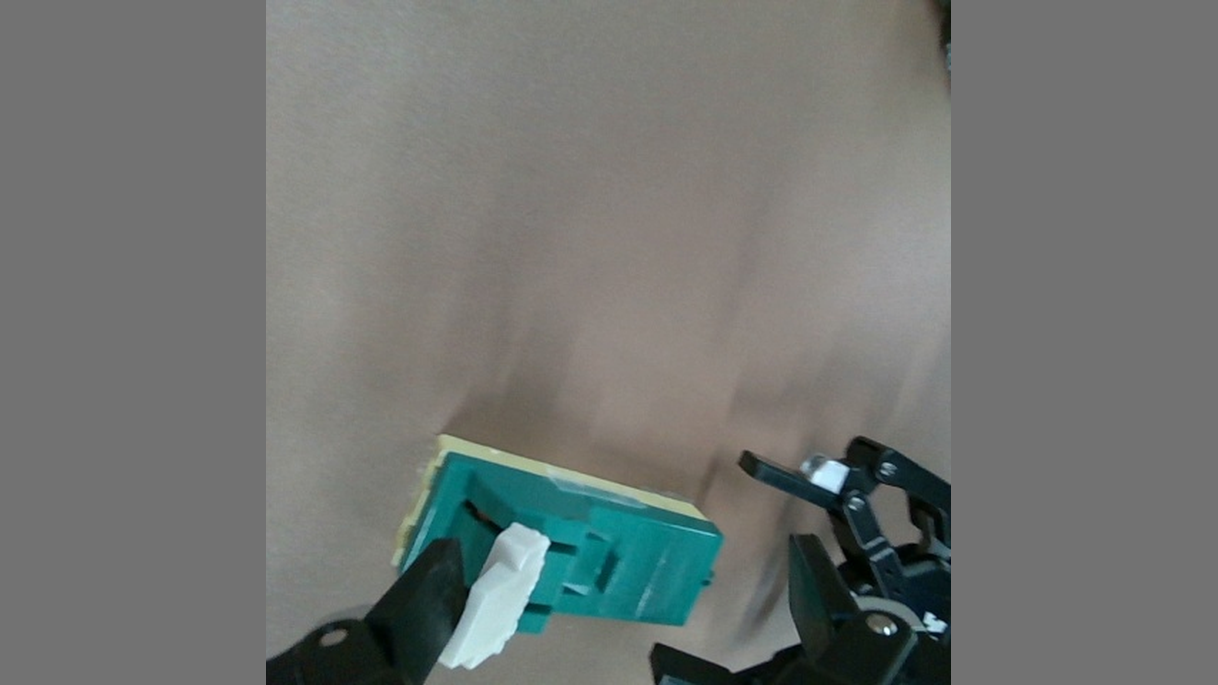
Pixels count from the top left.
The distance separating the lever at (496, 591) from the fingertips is 40 millimeters.
